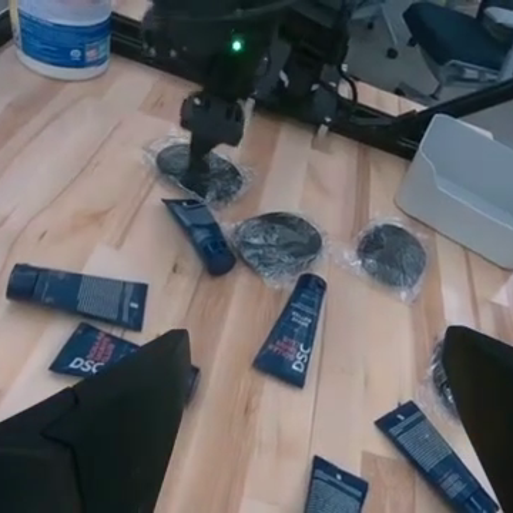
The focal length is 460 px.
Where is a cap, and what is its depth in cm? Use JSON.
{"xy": [23, 278], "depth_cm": 34.6}
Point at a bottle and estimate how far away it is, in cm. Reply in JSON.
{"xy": [60, 27], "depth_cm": 50.8}
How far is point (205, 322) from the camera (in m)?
0.399
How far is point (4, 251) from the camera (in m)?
0.385
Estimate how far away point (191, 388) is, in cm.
34.1
